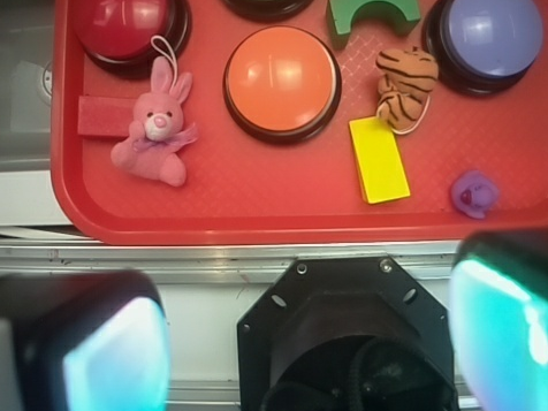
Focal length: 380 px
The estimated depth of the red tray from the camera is twenty-eight centimetres.
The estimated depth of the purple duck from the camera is twenty-eight centimetres.
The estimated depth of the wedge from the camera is twenty-eight centimetres.
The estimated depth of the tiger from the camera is twenty-six centimetres.
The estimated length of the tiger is six centimetres.
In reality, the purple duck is three centimetres wide.
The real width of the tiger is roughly four centimetres.
